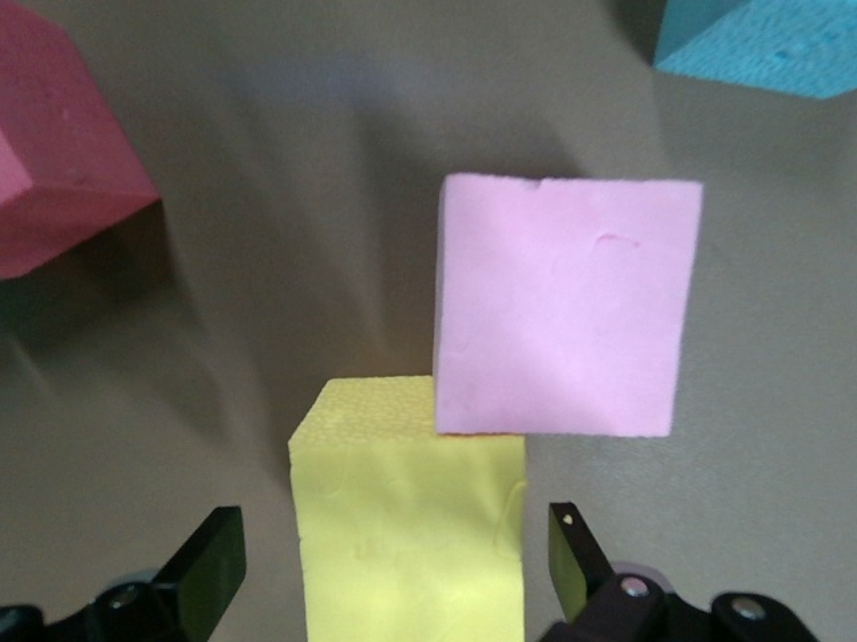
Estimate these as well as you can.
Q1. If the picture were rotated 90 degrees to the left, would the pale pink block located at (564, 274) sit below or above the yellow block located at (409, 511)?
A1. Above

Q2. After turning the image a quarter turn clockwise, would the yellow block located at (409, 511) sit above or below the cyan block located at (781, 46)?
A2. Above

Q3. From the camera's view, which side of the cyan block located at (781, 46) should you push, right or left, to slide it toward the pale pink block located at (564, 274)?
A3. Right

